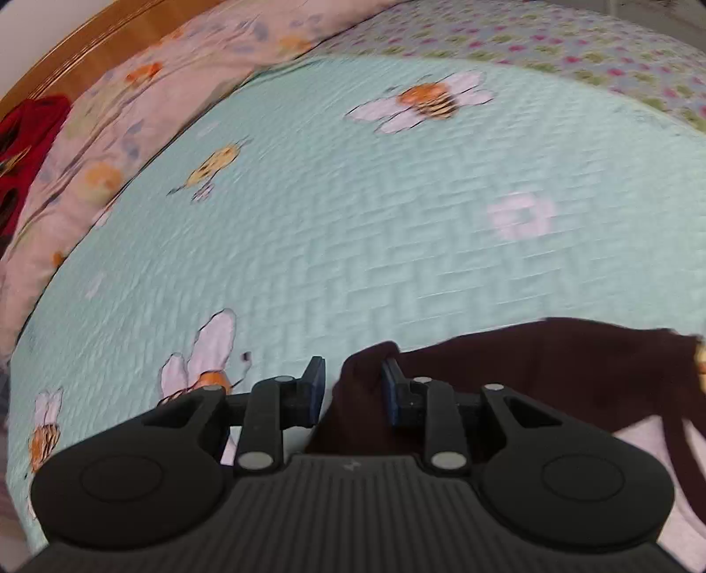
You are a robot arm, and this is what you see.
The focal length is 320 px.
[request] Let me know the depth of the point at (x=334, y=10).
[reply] approx. 27.8 inches
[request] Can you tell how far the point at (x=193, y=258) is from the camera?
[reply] approx. 12.3 inches
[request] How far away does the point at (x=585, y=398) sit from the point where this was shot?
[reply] approx. 4.7 inches
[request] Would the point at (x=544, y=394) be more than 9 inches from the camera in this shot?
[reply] no
